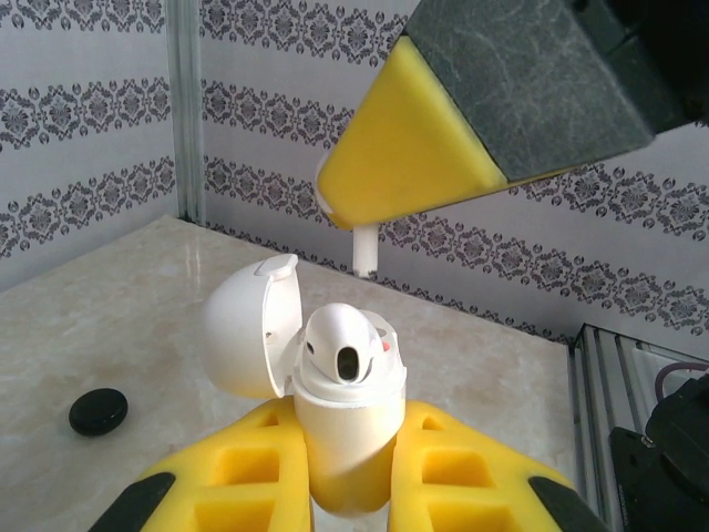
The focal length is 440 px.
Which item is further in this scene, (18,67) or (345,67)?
(345,67)

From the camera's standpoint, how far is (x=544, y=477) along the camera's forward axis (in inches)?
2.43

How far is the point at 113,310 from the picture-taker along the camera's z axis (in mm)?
555

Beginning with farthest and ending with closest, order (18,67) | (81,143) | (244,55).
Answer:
1. (244,55)
2. (81,143)
3. (18,67)

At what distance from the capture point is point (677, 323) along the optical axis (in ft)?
2.02

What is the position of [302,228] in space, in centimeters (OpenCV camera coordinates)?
(-8.0, -7.4, 79.3)

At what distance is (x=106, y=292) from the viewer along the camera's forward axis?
586 mm

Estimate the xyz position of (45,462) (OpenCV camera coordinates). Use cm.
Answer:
(-26.0, 16.6, 37.1)

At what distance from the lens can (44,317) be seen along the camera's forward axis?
0.53 metres

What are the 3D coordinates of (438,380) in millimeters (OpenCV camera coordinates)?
(109, 133, 521)

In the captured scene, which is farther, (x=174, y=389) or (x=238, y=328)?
(x=174, y=389)

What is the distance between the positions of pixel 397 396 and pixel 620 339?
69.9cm

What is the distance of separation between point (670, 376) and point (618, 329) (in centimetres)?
9.0

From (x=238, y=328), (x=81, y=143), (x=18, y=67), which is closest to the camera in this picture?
(x=238, y=328)

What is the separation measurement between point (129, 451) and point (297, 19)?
600 millimetres

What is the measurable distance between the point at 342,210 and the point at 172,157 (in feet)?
2.55

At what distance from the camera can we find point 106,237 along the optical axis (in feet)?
2.32

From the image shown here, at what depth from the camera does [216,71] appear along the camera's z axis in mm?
724

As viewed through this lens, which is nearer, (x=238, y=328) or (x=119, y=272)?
(x=238, y=328)

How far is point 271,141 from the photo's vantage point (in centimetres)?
74.1

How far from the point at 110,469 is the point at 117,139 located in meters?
0.50

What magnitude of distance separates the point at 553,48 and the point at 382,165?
0.04 metres

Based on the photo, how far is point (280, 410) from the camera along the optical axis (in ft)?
0.26
